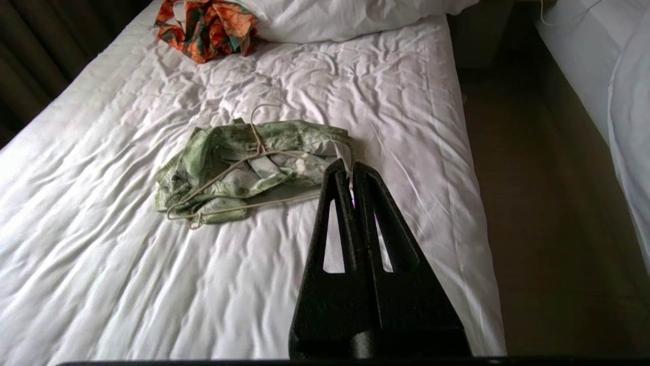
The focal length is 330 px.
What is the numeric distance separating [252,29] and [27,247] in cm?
78.1

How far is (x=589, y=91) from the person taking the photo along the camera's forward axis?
115.3cm

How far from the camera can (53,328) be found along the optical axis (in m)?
0.53

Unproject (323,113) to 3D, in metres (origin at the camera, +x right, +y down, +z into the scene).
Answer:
(-0.006, -0.183, 0.840)

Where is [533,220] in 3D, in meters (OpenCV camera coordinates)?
(0.844, 0.146, 1.319)

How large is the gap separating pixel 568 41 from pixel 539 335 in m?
1.11

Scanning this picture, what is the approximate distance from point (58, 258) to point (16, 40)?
1.24 meters

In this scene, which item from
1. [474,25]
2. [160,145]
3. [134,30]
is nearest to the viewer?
[160,145]

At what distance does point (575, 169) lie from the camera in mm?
1390

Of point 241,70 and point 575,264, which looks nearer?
point 241,70

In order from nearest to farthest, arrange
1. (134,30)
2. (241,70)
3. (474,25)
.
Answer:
1. (241,70)
2. (134,30)
3. (474,25)

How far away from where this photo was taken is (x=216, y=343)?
1.666 ft

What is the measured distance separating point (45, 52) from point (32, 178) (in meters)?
1.05

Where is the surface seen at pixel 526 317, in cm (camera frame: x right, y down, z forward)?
(67.2, 44.4, 108.9)

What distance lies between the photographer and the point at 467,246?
59.0 cm

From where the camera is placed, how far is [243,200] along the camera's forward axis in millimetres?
668

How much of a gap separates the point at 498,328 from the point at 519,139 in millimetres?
1361

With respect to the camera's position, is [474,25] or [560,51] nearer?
[560,51]

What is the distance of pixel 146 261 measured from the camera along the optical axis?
60.3 cm

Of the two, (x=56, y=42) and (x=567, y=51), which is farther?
(x=56, y=42)

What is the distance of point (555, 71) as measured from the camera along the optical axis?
160.0 centimetres

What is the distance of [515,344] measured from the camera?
1.04m

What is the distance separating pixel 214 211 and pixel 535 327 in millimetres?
1087
